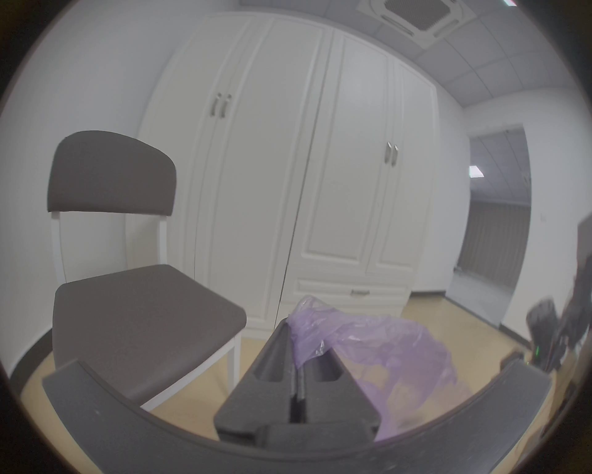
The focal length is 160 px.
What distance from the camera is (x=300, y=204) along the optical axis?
0.638m

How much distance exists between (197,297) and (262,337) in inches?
22.59

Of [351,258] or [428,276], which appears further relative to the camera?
[428,276]

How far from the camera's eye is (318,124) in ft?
1.908

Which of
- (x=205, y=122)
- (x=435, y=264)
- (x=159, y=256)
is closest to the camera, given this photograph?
(x=159, y=256)

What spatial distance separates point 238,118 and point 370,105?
617mm

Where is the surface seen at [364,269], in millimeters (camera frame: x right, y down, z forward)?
(341, 157, 747)

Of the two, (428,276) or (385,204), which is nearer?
(385,204)

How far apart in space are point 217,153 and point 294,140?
0.310m

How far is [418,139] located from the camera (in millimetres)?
664

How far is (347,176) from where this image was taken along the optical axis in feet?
2.121

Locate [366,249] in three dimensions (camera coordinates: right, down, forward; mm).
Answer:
(340, 56, 730)

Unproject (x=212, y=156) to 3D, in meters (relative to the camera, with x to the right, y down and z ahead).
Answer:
(-0.327, -0.320, 0.544)

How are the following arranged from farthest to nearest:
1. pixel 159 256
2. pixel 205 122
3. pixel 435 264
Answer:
pixel 435 264 > pixel 205 122 > pixel 159 256

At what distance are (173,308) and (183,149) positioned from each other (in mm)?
599

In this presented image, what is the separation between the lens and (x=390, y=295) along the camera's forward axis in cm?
81.1

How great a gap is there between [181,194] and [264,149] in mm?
380

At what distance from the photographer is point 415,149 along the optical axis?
672 millimetres

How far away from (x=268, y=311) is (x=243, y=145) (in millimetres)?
728

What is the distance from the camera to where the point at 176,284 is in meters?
0.345

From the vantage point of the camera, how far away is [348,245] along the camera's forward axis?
70.9cm

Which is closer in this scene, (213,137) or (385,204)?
(213,137)

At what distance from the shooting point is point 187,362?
172 millimetres
